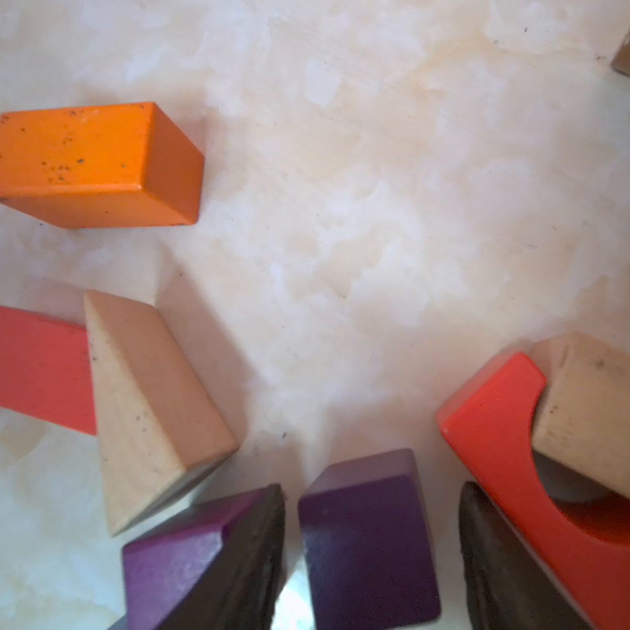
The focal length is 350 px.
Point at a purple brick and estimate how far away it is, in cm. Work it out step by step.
Position in the image: (374, 589)
Edge pixels: (305, 552), (428, 533)
Size in the image = √((428 − 305)² + (552 − 533)²) = 124 px
Physical size ≈ 2.8 cm
Distance = focal length × physical size ÷ size in the image = 350 × 2.8 ÷ 124 = 7.9 cm
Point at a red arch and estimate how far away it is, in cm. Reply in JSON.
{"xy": [629, 565], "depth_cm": 7.8}
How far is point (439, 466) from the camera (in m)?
0.112
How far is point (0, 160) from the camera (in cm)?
11.5
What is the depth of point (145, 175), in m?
0.109
